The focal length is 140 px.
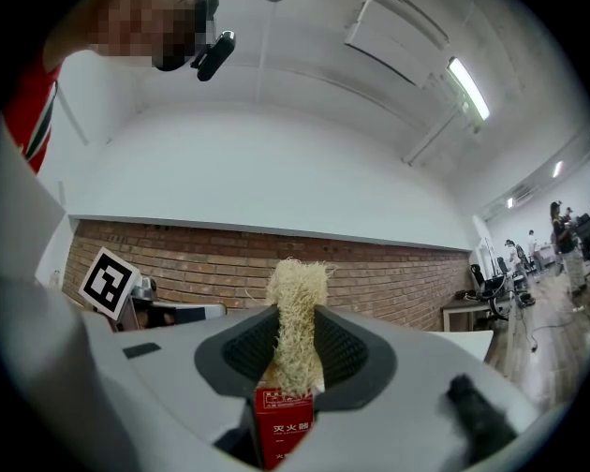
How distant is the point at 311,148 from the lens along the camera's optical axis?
1134 millimetres

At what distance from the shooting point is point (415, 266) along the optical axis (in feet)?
3.67

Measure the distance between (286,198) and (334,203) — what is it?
13.24 inches

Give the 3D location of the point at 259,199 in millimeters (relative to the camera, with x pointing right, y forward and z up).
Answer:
(-207, 806, 212)

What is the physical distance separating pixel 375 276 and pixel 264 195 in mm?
968

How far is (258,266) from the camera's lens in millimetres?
792

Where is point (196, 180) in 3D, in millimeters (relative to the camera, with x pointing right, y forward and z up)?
(-626, 759, 354)

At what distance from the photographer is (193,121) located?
38.53 inches

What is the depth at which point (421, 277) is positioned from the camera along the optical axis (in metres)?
1.09

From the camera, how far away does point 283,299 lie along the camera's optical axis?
0.11 meters

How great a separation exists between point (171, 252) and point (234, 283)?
43.2 centimetres

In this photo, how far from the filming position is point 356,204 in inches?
38.83

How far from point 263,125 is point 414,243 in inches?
68.86

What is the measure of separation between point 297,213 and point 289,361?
2.526ft

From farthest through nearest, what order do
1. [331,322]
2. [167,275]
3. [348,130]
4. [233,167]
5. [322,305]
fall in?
[348,130], [233,167], [167,275], [322,305], [331,322]

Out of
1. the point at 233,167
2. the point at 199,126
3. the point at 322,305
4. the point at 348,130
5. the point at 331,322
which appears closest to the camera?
the point at 331,322

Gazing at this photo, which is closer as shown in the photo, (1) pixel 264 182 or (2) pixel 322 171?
(1) pixel 264 182

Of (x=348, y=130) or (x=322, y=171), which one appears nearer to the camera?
(x=322, y=171)

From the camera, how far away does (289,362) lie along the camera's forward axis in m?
0.09

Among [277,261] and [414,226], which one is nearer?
[277,261]

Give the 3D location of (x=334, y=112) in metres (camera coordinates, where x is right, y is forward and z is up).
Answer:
(0.513, 1.458, 1.598)

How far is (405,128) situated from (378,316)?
249.7cm

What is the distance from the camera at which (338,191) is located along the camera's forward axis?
990 millimetres
